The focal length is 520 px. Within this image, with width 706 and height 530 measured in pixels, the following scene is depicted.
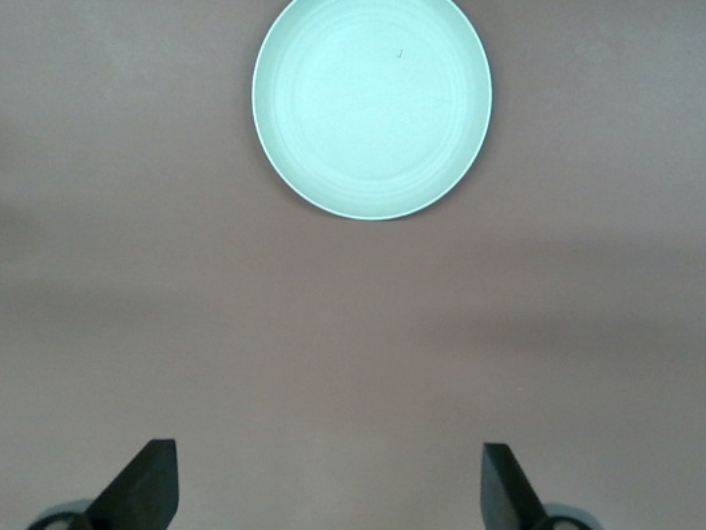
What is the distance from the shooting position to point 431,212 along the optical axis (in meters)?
0.53

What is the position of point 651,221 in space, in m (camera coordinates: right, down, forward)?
(0.310, -0.045, 0.524)

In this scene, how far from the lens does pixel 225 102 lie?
1.697ft

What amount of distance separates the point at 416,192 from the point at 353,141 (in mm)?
80

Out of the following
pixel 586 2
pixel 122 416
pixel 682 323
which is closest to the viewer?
pixel 586 2

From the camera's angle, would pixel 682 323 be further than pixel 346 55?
Yes

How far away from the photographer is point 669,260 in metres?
0.53

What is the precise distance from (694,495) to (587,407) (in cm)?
18.4

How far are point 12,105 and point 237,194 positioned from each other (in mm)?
242

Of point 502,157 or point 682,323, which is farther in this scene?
point 682,323

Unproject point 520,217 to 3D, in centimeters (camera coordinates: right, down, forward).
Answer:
(17.4, -4.9, 53.0)

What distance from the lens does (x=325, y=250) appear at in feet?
1.81

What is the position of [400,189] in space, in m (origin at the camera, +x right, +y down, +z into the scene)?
(0.048, -0.076, 0.521)

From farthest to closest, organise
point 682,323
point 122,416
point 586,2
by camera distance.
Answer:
point 122,416
point 682,323
point 586,2

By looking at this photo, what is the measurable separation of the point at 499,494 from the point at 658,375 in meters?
0.54

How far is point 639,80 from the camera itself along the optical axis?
49.1 centimetres

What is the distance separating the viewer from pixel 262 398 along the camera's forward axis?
603 millimetres

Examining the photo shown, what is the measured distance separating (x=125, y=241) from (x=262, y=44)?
0.25 m

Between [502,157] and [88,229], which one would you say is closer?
[502,157]

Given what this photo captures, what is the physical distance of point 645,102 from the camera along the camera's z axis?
1.624 ft

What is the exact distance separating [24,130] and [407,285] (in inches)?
16.78

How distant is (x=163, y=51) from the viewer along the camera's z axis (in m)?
0.51

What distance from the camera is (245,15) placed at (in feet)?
1.62
